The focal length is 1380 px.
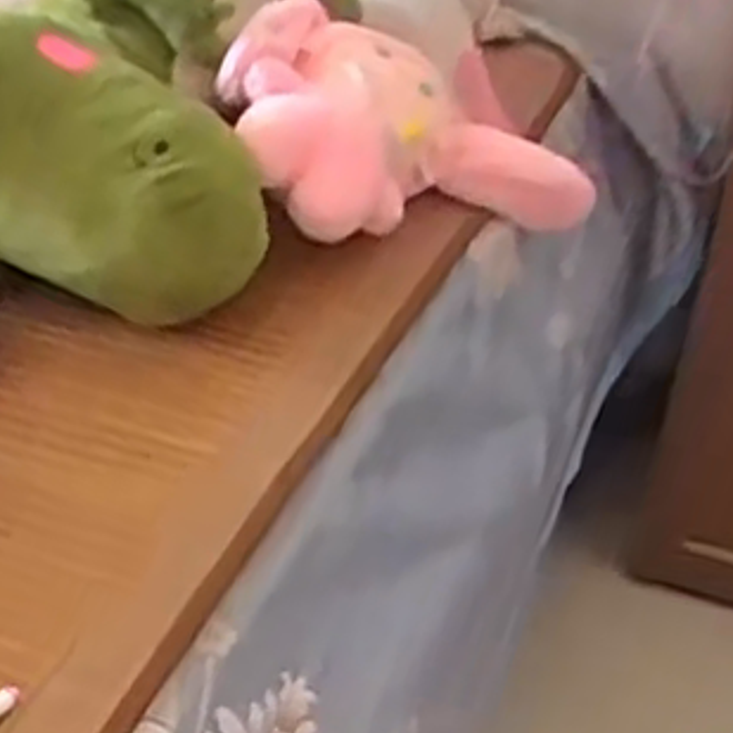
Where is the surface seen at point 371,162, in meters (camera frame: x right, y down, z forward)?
(0.002, -0.145, 1.019)

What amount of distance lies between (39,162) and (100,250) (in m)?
0.066

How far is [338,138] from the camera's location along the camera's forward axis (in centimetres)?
99.5

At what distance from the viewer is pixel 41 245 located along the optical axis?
88.8cm

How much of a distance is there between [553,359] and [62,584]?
0.536 meters

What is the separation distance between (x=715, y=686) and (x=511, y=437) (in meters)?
0.495

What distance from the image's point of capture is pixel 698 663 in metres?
1.410

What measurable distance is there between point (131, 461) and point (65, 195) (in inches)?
6.96

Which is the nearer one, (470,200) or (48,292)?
(48,292)

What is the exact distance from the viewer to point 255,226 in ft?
3.078

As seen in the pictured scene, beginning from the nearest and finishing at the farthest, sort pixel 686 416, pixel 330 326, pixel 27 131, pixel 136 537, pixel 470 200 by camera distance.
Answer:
pixel 136 537, pixel 27 131, pixel 330 326, pixel 470 200, pixel 686 416

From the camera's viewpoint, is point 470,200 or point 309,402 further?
point 470,200

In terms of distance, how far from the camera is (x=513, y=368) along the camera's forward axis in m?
1.082

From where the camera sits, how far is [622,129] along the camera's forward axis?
134.7 cm

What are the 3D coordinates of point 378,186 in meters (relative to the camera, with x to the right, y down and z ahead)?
(0.007, -0.129, 1.023)

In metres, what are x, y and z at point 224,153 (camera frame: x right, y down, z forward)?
(-0.093, -0.136, 0.901)

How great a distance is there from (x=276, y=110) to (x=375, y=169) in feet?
0.334

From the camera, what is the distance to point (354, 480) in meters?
0.863

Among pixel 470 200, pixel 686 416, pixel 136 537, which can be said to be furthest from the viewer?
pixel 686 416

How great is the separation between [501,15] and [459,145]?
0.994ft

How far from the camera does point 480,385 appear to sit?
1042 millimetres

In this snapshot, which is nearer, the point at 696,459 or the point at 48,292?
the point at 48,292

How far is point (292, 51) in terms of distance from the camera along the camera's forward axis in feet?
3.391
